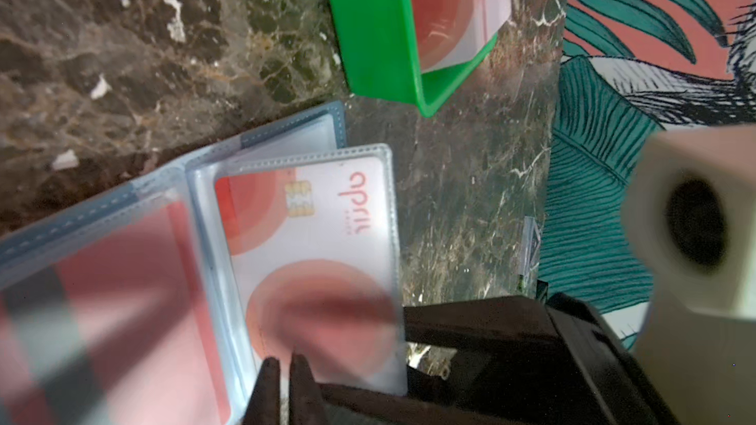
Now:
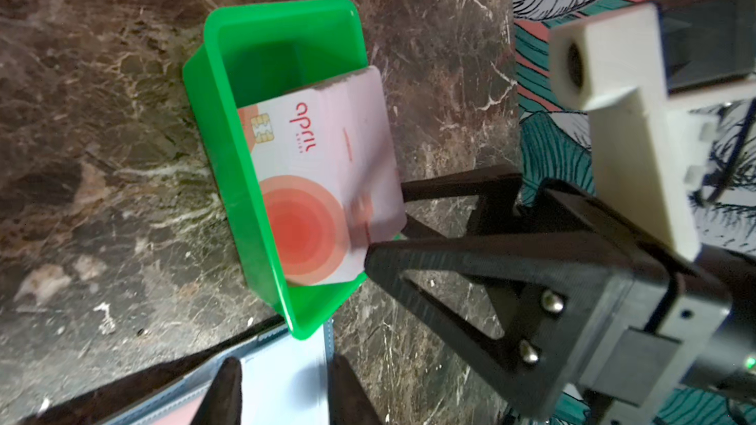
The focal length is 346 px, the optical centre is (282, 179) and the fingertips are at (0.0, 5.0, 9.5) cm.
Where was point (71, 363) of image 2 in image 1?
[135, 52]
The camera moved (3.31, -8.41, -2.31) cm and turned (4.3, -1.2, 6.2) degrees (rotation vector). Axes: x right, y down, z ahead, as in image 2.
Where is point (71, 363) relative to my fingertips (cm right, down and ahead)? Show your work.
Same point in image 1: (135, 52)
Lens distortion: small
Corrected for the turn = (135, 52) rotated by (-4.3, 1.2, -6.2) degrees = (136, 97)
Shift in y = 97 - 363 = -266 px
Pixels from centre = 97 - 179 = -82 px
Depth = (focal length * move down - pixels from centre * move ahead) / shift = (346 * (-8.41) - (-82) * (-2.31)) / (-266) = (-2909.86 - 189.42) / (-266) = -3099.28 / (-266) = 11.7 cm
Right of the camera ~ -7.1 cm
Down from the camera ~ 5.8 cm
From the fingertips = (right, down, depth) - fingertips = (-7.1, 5.8, 11.7) - (0.0, 5.0, 9.5) = (-7.1, 0.8, 2.2) cm
Would closing now pinch that exact spot? no
